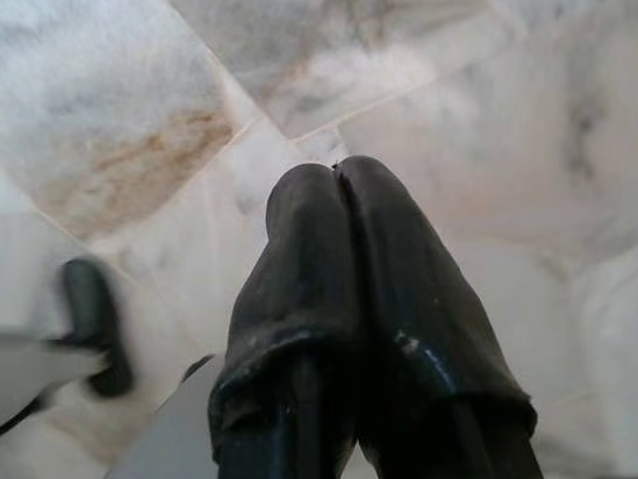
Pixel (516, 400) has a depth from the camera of 7.7cm.
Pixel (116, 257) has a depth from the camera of 63.7cm.
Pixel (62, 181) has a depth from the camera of 63.2cm.
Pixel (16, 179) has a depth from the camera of 63.6cm.
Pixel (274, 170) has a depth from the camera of 61.6cm.
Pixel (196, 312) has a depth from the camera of 63.8cm.
